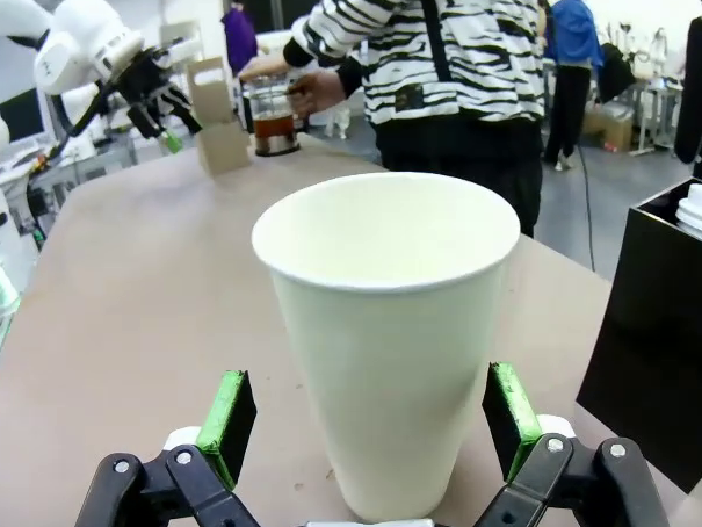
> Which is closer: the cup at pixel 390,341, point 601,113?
The cup at pixel 390,341 is nearer the lens.
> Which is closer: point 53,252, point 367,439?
Point 367,439 is nearer the lens.
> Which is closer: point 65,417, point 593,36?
Point 65,417 is nearer the lens.
